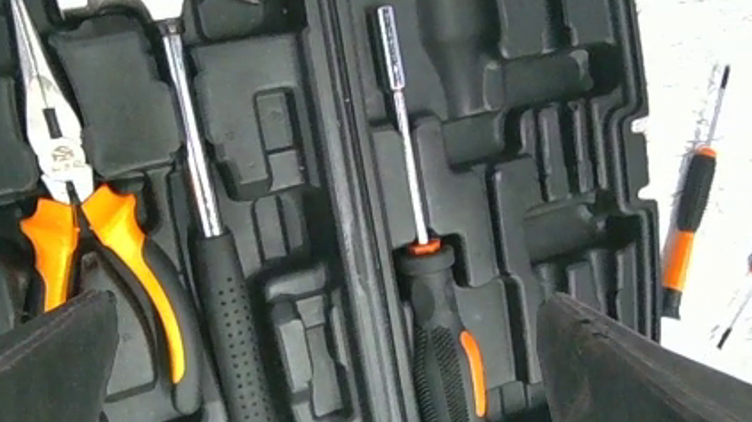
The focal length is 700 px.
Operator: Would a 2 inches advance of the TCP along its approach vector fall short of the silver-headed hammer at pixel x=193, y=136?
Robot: yes
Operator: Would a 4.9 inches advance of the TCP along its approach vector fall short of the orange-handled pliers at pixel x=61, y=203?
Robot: no
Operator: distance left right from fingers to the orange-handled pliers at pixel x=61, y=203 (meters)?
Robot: 0.094 meters to the left
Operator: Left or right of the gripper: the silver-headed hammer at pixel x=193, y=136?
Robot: left
